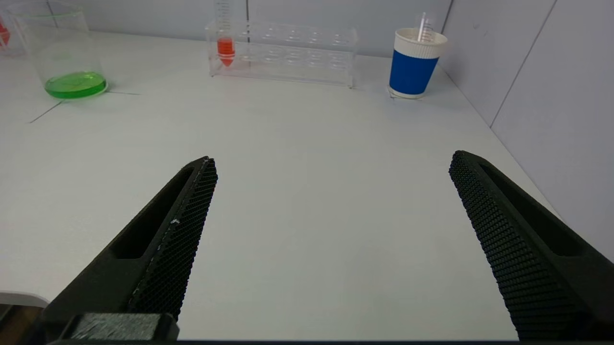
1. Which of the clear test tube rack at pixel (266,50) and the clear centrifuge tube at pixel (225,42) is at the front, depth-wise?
the clear centrifuge tube
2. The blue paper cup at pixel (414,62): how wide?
0.063 metres
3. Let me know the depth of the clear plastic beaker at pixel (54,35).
0.374 metres
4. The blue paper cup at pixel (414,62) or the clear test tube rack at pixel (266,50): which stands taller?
the blue paper cup
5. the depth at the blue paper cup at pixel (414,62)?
0.457 metres
